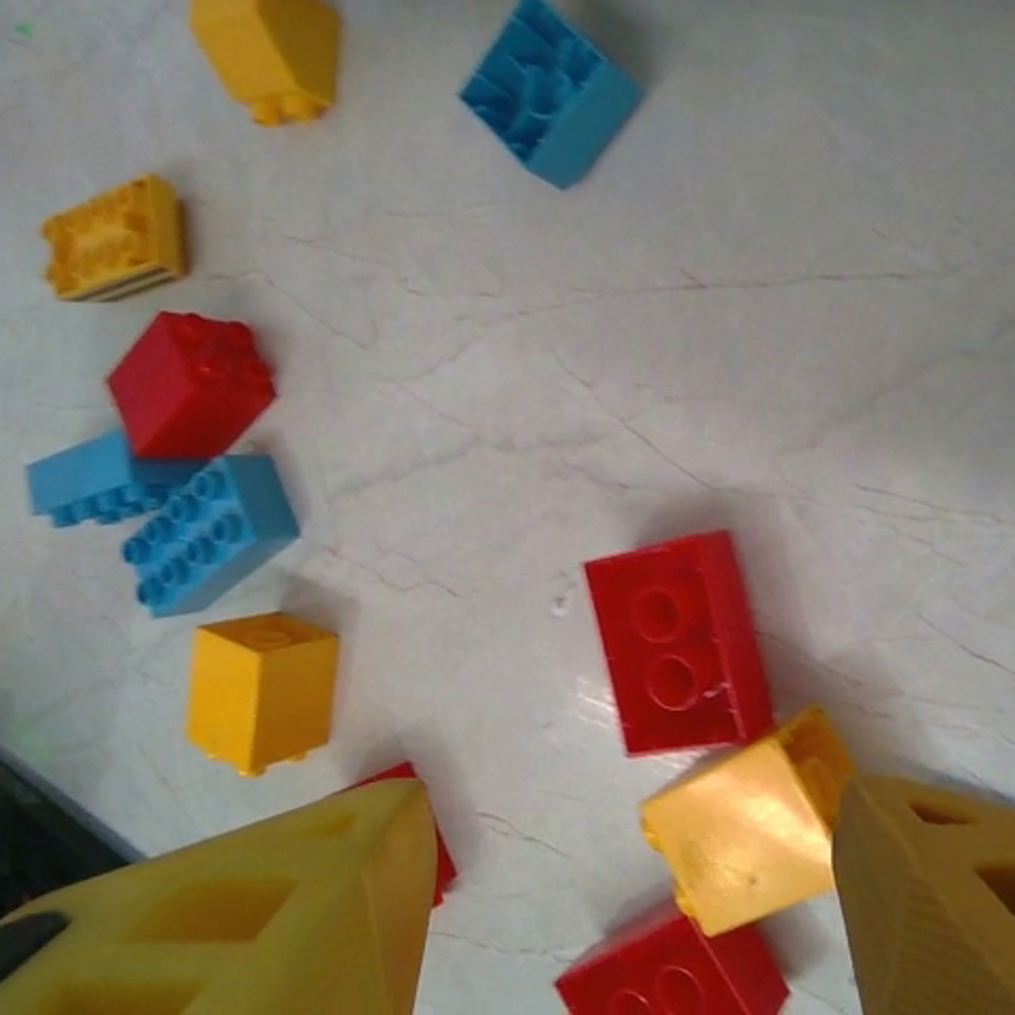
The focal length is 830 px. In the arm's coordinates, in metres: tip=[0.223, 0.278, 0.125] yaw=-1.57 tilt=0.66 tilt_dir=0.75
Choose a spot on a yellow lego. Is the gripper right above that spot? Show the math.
Yellow lego: at (745, 827)
Spot straight below the gripper: (856, 661)
Gap right in the picture ≈ -0.017 m
Gap up in the picture ≈ -0.031 m
Picture right, in the arm's axes = (cos(yaw), sin(yaw)) = (cos(-1.57), sin(-1.57)) = (0.001, -1.000)
Picture up, in the arm's axes = (-sin(yaw), cos(yaw)) = (1.000, 0.001)
Move = gap right · picture right + gap up · picture up = -0.017 · (0.001, -1.000) + (-0.031) · (1.000, 0.001) = (-0.031, 0.017) m
Target = tip + move = (0.223, 0.278) + (-0.031, 0.017) = (0.192, 0.295) m
Distance to move = √((-0.031)² + 0.017²) = 0.035 m
Lined up (within 0.02 m)? 0.035 ≥ 0.02, so no
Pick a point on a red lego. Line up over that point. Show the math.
Red lego: at (677, 641)
Spot straight below the gripper: (856, 661)
Gap right in the picture ≈ -0.036 m
Gap up in the picture ≈ 0.006 m
Picture right, in the arm's axes = (cos(yaw), sin(yaw)) = (cos(-1.57), sin(-1.57)) = (0.001, -1.000)
Picture up, in the arm's axes = (-sin(yaw), cos(yaw)) = (1.000, 0.001)
Move = gap right · picture right + gap up · picture up = -0.036 · (0.001, -1.000) + 0.006 · (1.000, 0.001) = (0.006, 0.036) m
Target = tip + move = (0.223, 0.278) + (0.006, 0.036) = (0.229, 0.314) m
Distance to move = √(0.006² + 0.036²) = 0.036 m
Lined up already (within 0.02 m)? 0.036 ≥ 0.02, so no
